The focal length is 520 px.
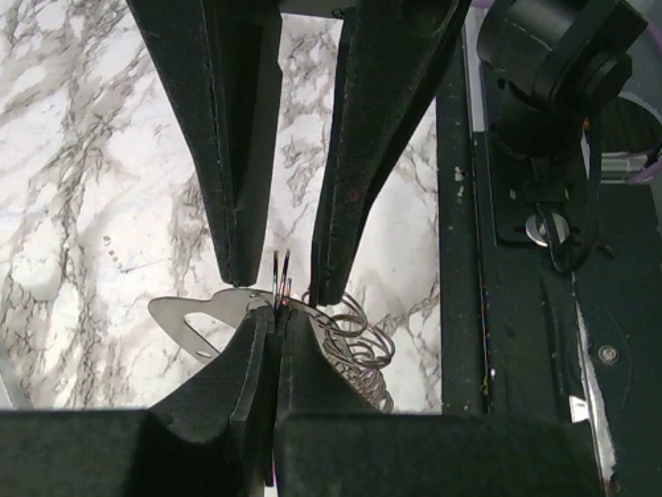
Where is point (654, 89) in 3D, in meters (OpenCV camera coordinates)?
(0.272, -0.134, 0.449)

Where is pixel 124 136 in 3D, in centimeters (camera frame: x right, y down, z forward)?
(-19.6, -10.6, 48.1)

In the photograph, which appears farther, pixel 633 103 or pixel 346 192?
pixel 633 103

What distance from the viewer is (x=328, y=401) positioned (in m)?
0.081

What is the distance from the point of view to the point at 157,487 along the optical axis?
38mm

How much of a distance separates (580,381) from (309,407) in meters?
0.317

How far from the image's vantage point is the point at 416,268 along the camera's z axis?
390 millimetres

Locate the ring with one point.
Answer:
(360, 344)

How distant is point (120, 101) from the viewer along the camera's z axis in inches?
19.86

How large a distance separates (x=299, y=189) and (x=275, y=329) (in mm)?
318

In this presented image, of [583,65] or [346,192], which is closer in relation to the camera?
[346,192]

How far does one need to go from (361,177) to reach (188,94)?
39 millimetres

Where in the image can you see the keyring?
(280,280)

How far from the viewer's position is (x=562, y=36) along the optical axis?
1.002ft

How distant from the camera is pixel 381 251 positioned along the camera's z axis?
399mm

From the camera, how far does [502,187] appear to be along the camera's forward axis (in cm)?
41.1

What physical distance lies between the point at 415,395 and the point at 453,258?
4.38 inches

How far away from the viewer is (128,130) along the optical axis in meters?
0.485

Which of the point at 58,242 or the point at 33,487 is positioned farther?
the point at 58,242
